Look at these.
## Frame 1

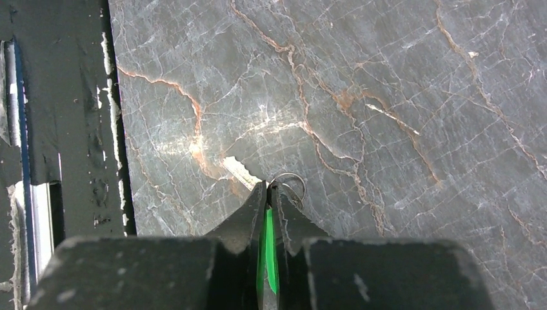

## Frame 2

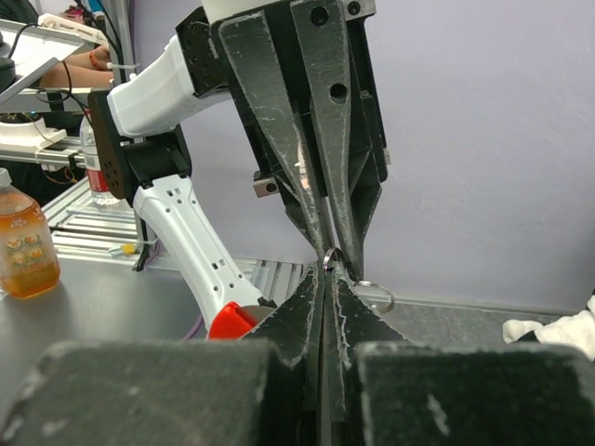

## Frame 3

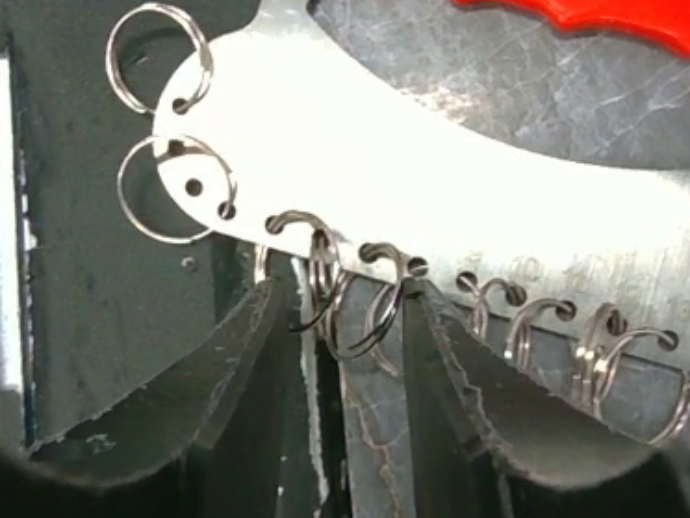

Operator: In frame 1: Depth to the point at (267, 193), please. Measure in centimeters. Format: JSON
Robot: {"value_cm": 15.1}
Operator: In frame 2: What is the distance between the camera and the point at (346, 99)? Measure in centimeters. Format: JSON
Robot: {"value_cm": 17.3}
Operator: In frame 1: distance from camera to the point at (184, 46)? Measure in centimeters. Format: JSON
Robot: {"value_cm": 17.6}
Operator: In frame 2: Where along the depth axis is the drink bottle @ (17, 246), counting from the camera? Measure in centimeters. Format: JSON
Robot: {"value_cm": 62.6}
